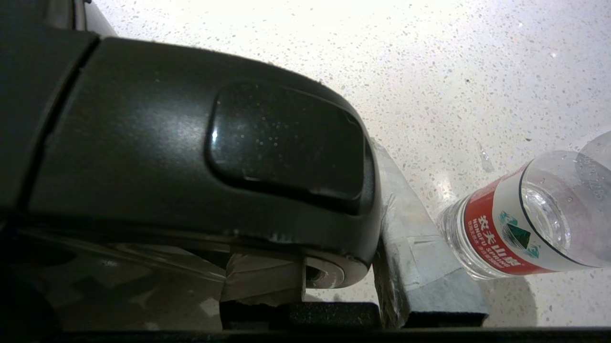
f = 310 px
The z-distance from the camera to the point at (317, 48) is 324 mm.
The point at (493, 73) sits 323 mm from the camera.
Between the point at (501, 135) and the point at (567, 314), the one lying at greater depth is the point at (501, 135).
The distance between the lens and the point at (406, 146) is 286 mm.
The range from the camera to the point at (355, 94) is 305 mm.
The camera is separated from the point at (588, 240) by 135 mm.
